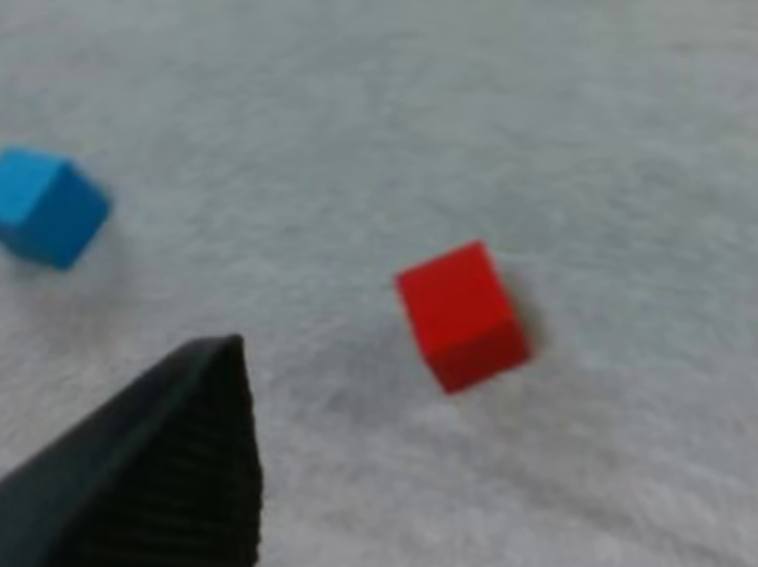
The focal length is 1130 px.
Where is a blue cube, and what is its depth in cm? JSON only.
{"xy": [34, 201], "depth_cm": 49.9}
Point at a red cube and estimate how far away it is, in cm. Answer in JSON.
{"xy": [471, 340], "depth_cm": 42.7}
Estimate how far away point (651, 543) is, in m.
0.41
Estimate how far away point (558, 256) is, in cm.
48.2
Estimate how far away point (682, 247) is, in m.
0.47
